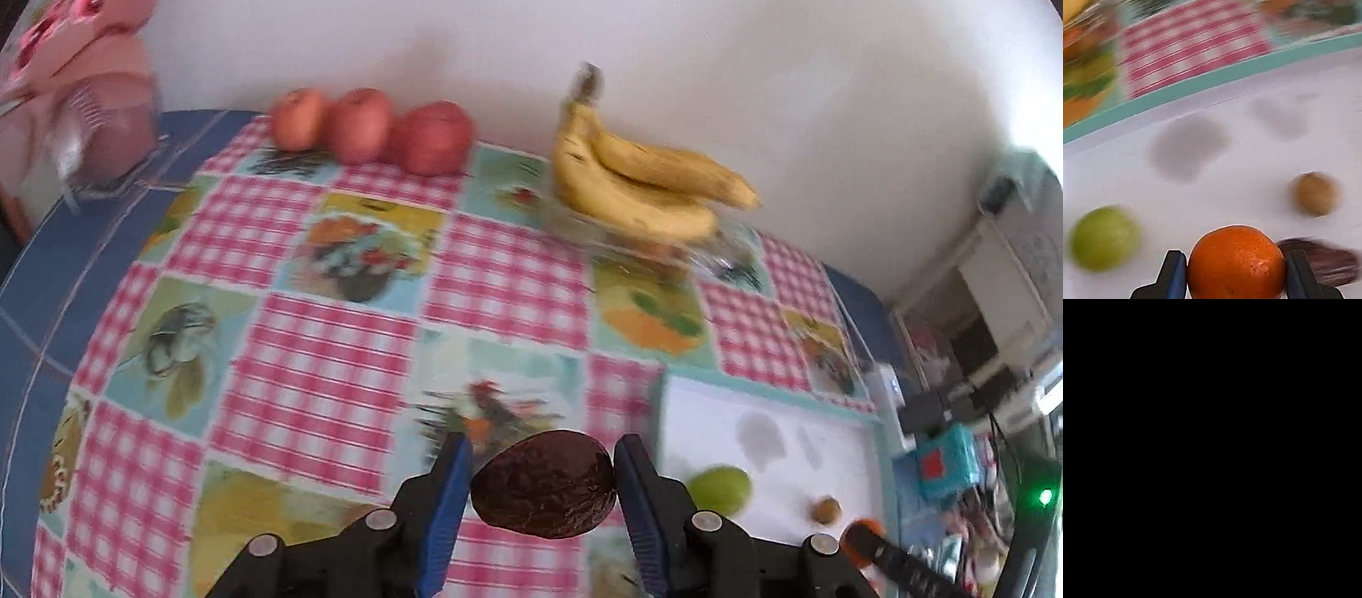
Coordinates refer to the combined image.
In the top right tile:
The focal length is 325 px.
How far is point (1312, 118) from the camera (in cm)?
21.4
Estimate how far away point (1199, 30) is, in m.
0.269
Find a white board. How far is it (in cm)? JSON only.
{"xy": [1340, 141], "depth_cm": 20.5}
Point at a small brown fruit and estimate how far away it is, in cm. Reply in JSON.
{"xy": [1316, 193], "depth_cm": 17.3}
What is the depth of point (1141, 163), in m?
0.225
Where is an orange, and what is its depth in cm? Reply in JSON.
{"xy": [1237, 274], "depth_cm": 10.6}
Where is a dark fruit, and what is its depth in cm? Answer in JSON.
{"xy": [1332, 263], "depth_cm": 15.7}
